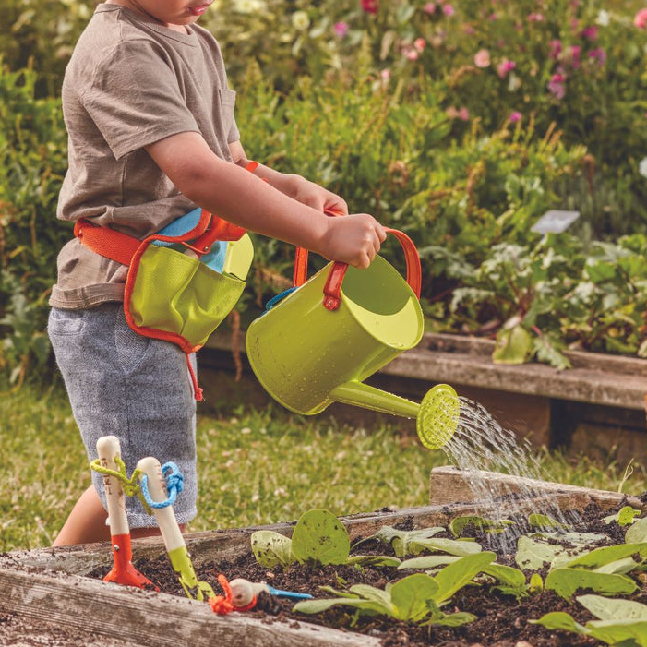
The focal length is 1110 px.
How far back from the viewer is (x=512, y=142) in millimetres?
5532

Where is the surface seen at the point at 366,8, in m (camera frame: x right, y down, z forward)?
(0.23, -1.67, 5.89)

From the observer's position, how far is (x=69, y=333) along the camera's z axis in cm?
203

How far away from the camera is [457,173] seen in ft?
14.8

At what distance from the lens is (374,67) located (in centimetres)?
601

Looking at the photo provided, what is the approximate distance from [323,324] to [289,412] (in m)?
2.15

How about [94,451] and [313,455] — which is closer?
[94,451]

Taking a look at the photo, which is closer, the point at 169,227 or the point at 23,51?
the point at 169,227

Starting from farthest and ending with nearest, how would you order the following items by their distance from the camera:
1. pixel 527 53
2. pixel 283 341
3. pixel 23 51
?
pixel 23 51, pixel 527 53, pixel 283 341

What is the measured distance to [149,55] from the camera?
1.85m

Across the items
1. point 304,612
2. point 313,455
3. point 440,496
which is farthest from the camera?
point 313,455

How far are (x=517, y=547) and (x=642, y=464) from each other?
1497 mm

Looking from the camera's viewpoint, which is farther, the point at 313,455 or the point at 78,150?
the point at 313,455

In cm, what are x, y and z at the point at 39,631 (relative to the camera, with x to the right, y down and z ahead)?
(-40, 44, 157)

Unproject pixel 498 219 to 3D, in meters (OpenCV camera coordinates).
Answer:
(0.67, -0.40, 4.24)

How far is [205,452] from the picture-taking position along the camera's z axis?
349 centimetres

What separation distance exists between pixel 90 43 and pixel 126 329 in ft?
1.64

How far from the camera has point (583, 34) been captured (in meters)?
5.59

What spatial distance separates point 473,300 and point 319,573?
2.18 meters

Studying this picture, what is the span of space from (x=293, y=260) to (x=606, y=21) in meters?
2.96

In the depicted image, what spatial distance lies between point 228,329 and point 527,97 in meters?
2.50

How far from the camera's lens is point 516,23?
5.84 meters

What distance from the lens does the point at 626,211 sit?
16.6ft
